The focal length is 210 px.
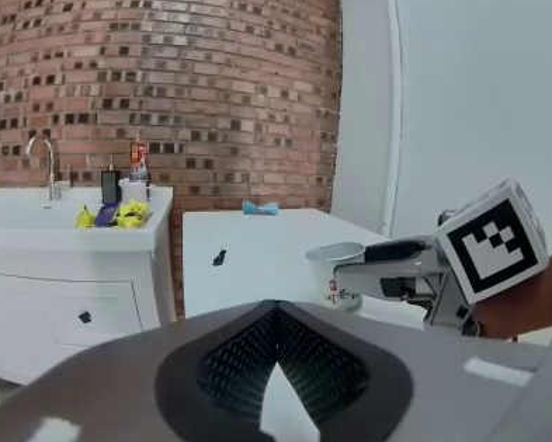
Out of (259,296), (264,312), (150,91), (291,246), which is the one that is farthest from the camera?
(150,91)

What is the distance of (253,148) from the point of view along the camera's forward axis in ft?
3.069

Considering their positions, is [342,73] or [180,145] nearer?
[180,145]

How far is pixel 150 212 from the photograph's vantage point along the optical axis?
22.29 inches

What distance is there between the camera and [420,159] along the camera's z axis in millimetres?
672

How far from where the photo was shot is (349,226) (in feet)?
2.473

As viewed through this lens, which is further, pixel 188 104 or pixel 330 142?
pixel 330 142

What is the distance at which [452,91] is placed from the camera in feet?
1.663

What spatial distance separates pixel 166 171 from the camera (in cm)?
82.6

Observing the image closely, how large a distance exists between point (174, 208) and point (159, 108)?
436 millimetres

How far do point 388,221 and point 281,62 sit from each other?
2.903 feet

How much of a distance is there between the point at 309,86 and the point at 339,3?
636 mm

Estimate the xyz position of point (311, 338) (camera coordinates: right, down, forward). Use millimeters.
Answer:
(15, 51, 85)

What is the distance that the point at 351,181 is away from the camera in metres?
1.023

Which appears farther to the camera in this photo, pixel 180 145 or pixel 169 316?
pixel 180 145

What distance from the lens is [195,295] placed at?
32.0cm

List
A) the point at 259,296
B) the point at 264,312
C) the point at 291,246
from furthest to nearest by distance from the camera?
the point at 291,246
the point at 259,296
the point at 264,312

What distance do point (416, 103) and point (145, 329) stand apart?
117.2 centimetres

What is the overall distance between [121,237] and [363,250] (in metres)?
0.472

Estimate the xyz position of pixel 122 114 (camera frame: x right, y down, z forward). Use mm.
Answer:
(-634, -424, 688)

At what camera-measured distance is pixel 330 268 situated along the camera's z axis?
0.237 m

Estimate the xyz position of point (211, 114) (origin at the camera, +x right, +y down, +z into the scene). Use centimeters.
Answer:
(-28.2, -45.9, 82.2)

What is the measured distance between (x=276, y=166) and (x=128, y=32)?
3.017 feet
